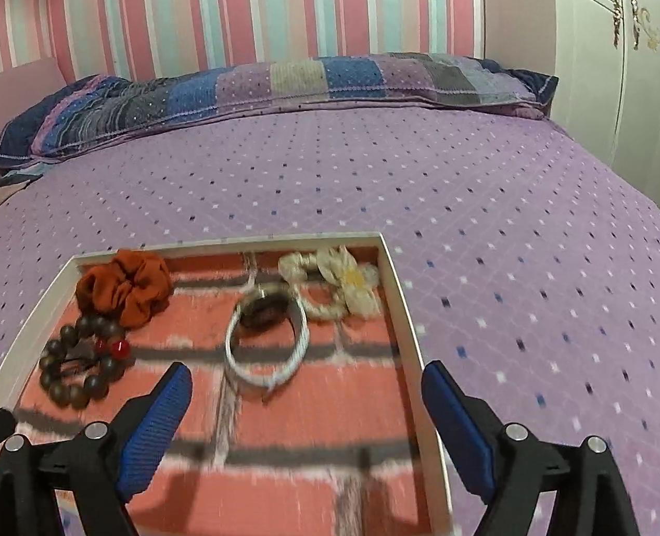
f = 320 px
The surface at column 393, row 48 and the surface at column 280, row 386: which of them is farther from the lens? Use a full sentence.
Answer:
Comparing how far the surface at column 393, row 48 and the surface at column 280, row 386 are from the camera, the farther is the surface at column 393, row 48.
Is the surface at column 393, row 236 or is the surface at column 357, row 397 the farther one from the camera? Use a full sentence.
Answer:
Of the surface at column 393, row 236 and the surface at column 357, row 397, the more remote from the camera is the surface at column 393, row 236.
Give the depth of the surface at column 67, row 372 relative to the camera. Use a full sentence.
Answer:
The distance between the lens and the surface at column 67, row 372 is 19.0 cm.
